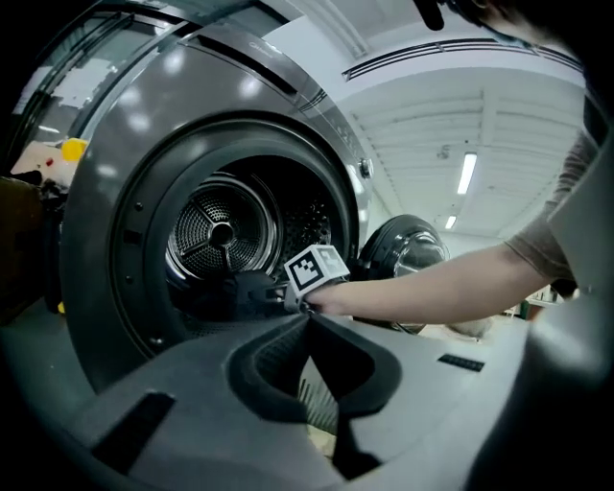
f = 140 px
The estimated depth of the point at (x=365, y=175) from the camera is 38.2 cm.
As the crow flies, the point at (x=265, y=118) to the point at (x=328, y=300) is 28.7 cm.
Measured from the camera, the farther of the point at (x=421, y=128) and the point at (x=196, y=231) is the point at (x=421, y=128).
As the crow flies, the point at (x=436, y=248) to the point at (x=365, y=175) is 37.6 cm.
